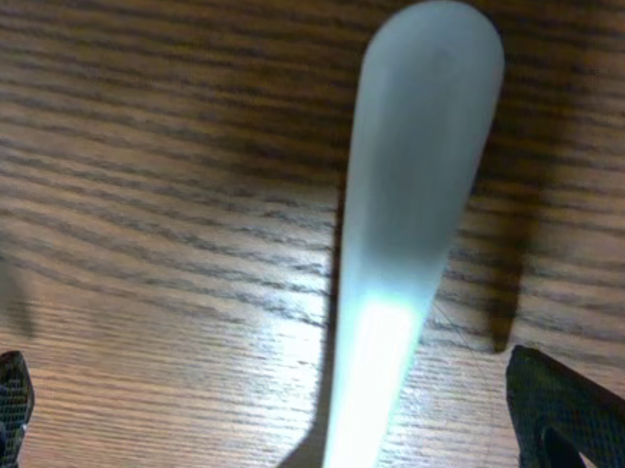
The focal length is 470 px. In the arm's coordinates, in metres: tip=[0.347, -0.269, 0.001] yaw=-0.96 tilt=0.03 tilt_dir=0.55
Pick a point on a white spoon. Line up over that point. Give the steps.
White spoon: at (432, 68)
Where the gripper would land: (256, 346)
Gap right in the image ≈ 0.027 m
Gap up in the image ≈ 0.061 m
Image right, in the arm's axes = (cos(yaw), sin(yaw)) = (cos(-0.96), sin(-0.96)) = (0.574, -0.819)
Image up, in the arm's axes = (-sin(yaw), cos(yaw)) = (0.819, 0.574)
Move = gap right × image right + gap up × image up = 0.027 × (0.574, -0.819) + 0.061 × (0.819, 0.574) = (0.065, 0.013) m
Goal = tip + move = (0.347, -0.269) + (0.065, 0.013) = (0.412, -0.256) m
Distance to move = √(0.065² + 0.013²) = 0.066 m
Lined up to begin with (within 0.02 m)? 0.066 ≥ 0.02, so no
